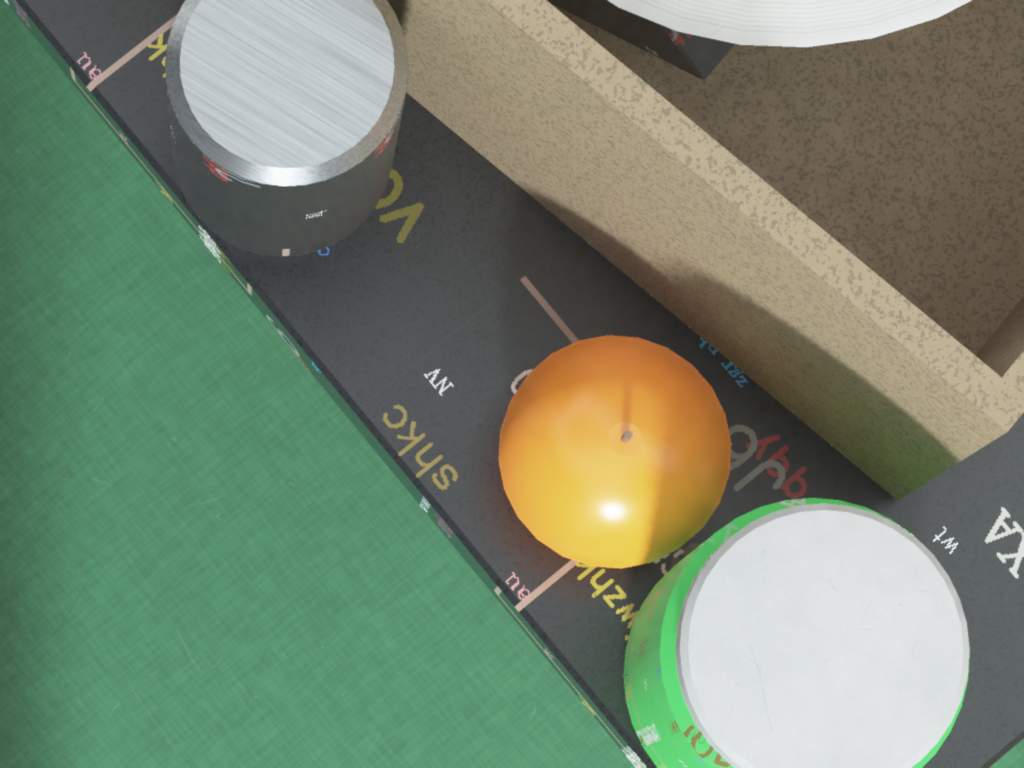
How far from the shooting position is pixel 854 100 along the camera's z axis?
1181 millimetres

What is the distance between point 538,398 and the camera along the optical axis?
3.652 feet

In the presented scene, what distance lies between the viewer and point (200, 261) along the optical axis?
6.447 feet

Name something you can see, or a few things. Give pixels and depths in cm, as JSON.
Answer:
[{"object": "can", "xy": [285, 116], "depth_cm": 104.7}]

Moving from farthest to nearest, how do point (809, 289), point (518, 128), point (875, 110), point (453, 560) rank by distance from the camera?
point (453, 560) > point (875, 110) > point (518, 128) > point (809, 289)

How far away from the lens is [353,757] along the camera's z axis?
1937 millimetres

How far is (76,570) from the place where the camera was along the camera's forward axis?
6.364 ft

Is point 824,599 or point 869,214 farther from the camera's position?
point 869,214

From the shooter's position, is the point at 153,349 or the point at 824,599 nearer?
the point at 824,599

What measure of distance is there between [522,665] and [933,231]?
2.636 ft

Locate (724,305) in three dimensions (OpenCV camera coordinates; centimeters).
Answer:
(6.1, -2.2, 111.1)

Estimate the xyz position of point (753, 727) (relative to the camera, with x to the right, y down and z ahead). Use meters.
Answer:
(0.064, 0.091, 1.028)

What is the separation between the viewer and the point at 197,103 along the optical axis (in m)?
1.046

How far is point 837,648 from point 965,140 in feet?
0.703

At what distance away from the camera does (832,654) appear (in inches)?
40.62

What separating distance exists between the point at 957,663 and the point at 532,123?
0.194 m

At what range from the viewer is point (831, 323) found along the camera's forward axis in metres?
1.037
